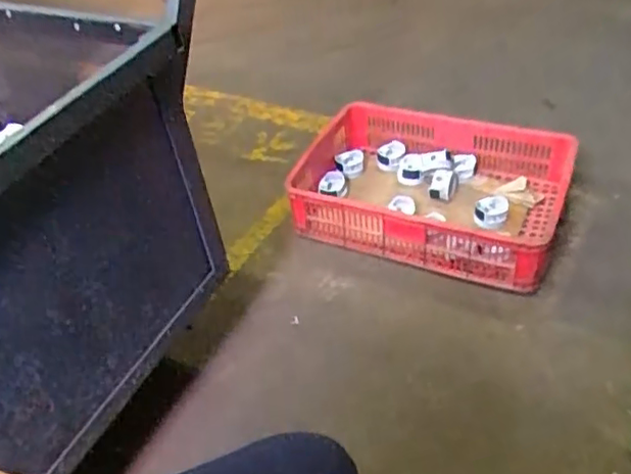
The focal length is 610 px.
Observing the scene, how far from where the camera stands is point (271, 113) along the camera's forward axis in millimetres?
1926

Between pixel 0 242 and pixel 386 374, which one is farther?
pixel 386 374

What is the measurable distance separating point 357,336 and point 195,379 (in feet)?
1.140

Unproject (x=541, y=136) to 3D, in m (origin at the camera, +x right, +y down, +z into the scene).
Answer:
(0.570, -0.253, 1.544)

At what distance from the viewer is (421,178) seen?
1.591 meters

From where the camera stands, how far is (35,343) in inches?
30.83

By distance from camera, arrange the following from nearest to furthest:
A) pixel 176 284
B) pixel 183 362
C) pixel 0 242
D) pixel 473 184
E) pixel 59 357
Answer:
pixel 0 242
pixel 59 357
pixel 176 284
pixel 183 362
pixel 473 184

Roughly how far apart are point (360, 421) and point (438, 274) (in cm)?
42.3

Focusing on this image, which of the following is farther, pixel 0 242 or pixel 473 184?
pixel 473 184

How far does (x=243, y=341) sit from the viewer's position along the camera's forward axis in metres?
1.317

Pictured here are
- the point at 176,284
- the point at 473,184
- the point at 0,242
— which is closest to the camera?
the point at 0,242

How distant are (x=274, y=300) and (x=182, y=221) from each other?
417mm

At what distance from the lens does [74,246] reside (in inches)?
30.48

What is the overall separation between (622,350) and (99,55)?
1107mm

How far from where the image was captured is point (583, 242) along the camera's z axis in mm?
1443

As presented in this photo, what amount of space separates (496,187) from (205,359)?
2.808 feet

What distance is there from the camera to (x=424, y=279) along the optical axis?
4.550ft

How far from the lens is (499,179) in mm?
1609

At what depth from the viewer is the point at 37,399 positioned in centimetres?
82.1

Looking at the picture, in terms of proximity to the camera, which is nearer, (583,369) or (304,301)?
(583,369)

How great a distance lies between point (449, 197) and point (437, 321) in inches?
15.59

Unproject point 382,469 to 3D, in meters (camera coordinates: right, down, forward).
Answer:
(0.115, 0.400, 1.055)

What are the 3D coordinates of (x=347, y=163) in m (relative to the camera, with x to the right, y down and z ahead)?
(0.085, -0.194, 1.628)
